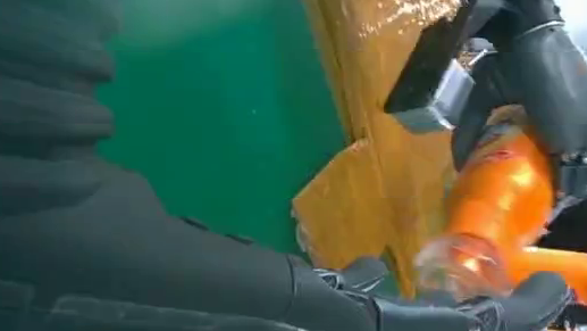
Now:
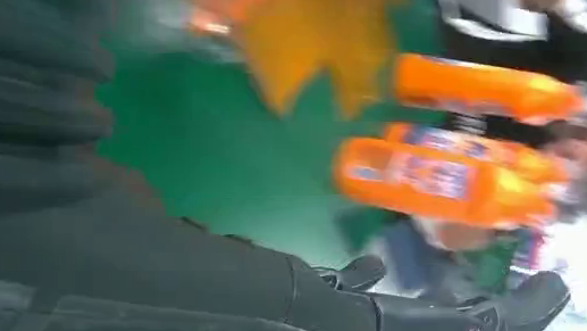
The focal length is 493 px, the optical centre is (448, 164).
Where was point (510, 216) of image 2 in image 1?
out of view
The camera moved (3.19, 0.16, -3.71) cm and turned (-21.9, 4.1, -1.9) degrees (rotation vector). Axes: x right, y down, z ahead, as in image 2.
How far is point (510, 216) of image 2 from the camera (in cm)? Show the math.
Match in image 1: out of view, so can't triangulate
Depth ≈ 57.9 cm
